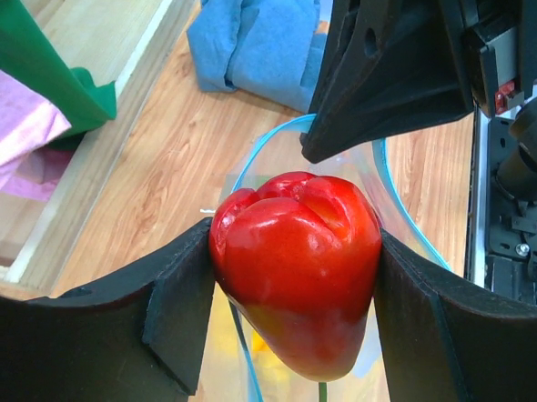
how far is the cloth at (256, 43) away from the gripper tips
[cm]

37.6

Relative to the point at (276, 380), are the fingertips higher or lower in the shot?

higher

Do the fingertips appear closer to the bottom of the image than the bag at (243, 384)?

no

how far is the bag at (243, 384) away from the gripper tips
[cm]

25.3

